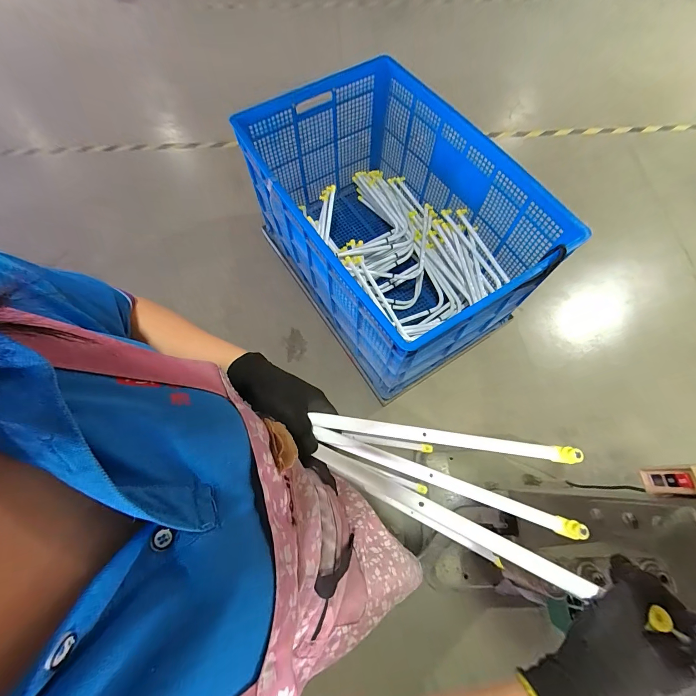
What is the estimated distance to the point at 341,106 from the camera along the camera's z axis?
1.344 meters

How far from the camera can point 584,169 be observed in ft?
6.363

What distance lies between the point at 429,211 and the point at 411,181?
178 millimetres

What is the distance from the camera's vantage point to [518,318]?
5.050 feet

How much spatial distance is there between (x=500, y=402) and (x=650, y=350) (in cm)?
78.5

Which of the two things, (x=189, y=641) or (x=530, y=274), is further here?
(x=530, y=274)

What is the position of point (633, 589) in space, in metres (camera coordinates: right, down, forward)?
(0.235, 0.199, 0.272)

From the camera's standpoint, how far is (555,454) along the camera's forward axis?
1.424ft

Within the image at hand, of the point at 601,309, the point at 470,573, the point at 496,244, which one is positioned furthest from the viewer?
the point at 601,309

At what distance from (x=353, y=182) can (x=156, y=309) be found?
5.093ft

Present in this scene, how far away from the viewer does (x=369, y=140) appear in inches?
61.72

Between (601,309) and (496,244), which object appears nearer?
(496,244)

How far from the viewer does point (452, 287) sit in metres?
1.404

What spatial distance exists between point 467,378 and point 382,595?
1121 millimetres

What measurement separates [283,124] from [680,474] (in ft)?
4.972

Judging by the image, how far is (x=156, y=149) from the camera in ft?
6.493

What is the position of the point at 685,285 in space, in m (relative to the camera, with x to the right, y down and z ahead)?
(1.762, -0.325, 1.727)

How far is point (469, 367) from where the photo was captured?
153.4 centimetres

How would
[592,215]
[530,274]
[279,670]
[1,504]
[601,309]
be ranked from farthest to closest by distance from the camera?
1. [592,215]
2. [601,309]
3. [530,274]
4. [279,670]
5. [1,504]

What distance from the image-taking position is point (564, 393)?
4.762 feet

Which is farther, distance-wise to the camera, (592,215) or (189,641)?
(592,215)

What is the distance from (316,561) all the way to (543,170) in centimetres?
240.2

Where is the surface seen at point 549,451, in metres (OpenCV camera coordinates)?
(0.267, 0.138, 0.437)
